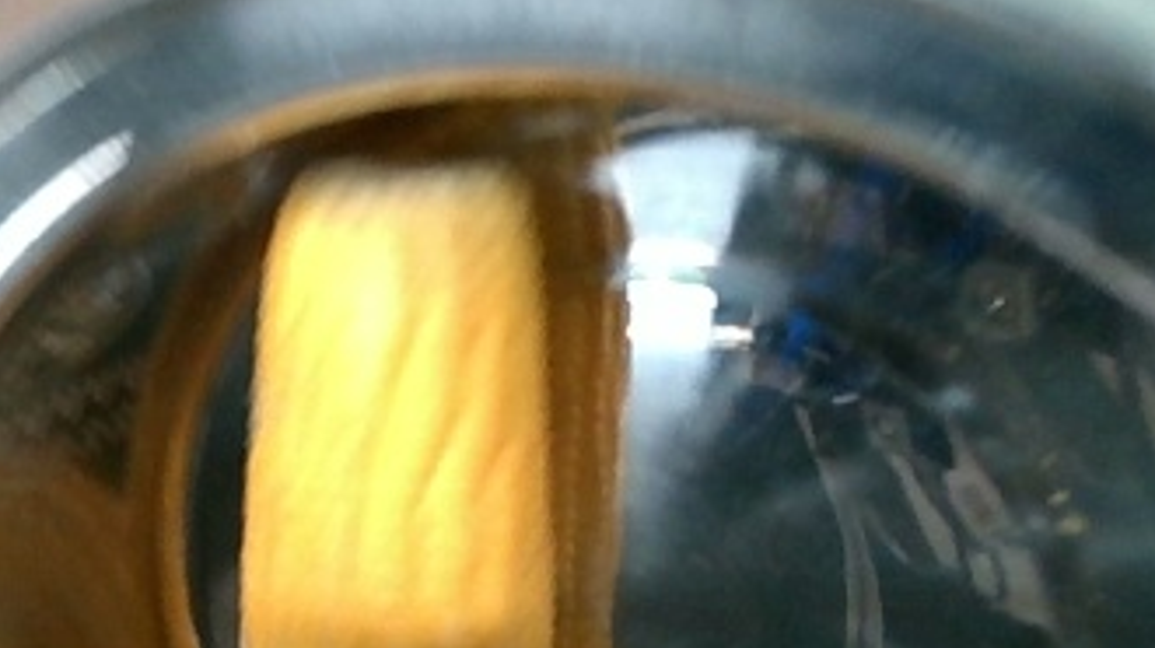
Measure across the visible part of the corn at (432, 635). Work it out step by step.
Real size ≈ 4.4 cm
Edge pixels: (244, 632), (552, 638)
Apparent size = √((552 - 244)² + (638 - 632)²) = 308 px
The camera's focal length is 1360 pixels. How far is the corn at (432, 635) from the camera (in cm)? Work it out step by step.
Depth = focal length × real size / apparent size = 1360 × 4.4 / 308 = 19.4 cm
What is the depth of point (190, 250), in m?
0.22
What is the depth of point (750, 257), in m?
0.25
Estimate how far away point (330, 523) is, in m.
0.18
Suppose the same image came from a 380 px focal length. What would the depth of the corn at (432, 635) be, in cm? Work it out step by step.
Depth = focal length × real size / apparent size = 380 × 4.4 / 308 = 5.4 cm
